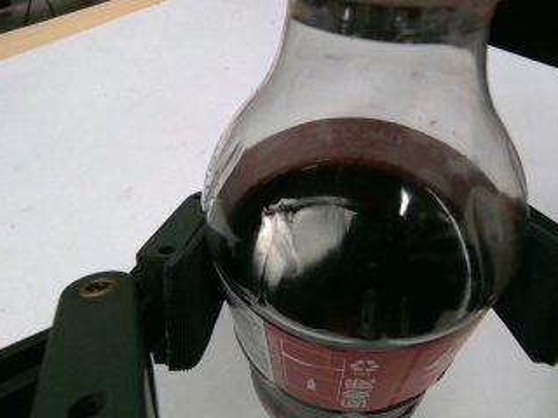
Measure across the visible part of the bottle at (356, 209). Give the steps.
Real span: about 6.6 cm
Endpoints: (206, 209), (525, 209)
Span in pixels = 525 - 206 = 319 px
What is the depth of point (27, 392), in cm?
6.4
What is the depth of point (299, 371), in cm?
7.7
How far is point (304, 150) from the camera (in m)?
0.067
